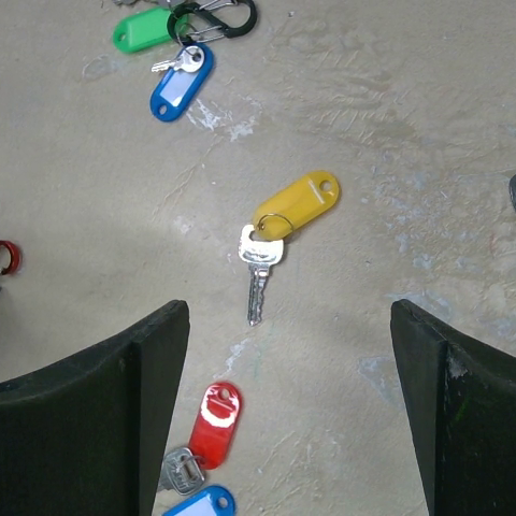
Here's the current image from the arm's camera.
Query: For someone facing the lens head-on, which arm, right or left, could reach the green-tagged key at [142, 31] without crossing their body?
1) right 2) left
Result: 1)
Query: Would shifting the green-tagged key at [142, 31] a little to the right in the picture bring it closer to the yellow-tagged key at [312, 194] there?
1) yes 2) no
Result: 1)
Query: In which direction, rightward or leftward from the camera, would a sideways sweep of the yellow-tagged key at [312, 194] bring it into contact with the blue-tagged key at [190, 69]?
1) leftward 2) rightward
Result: 1)
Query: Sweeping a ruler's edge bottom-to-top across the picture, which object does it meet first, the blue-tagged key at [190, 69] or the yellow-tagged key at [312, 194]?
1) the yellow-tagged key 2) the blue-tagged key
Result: 1)
